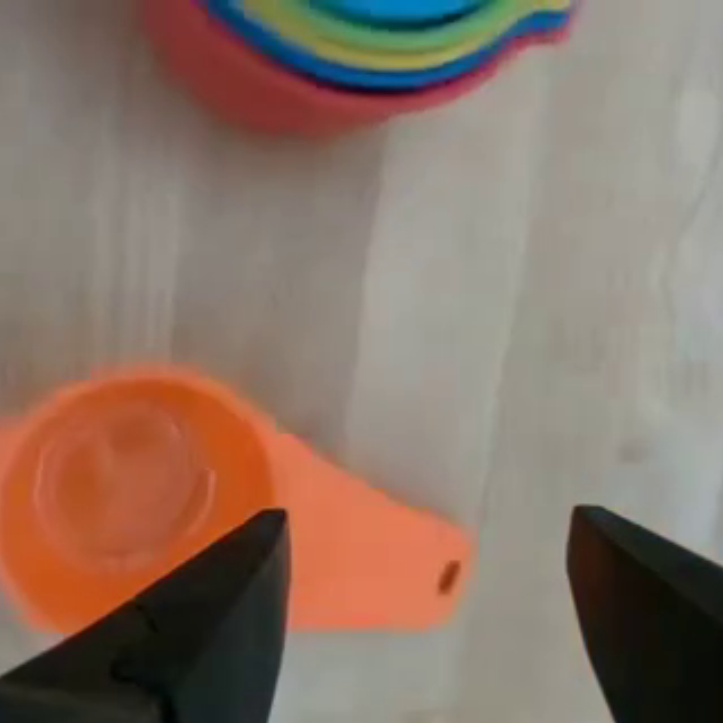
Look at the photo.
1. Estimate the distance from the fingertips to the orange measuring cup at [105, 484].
About 9.1 cm straight-line.
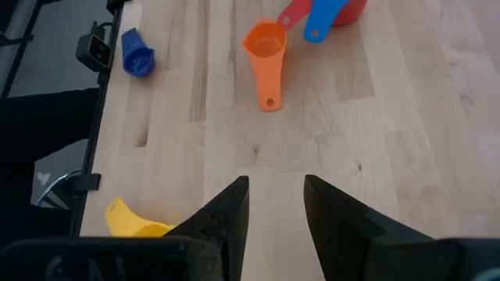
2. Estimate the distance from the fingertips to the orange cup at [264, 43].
About 31.7 cm straight-line.
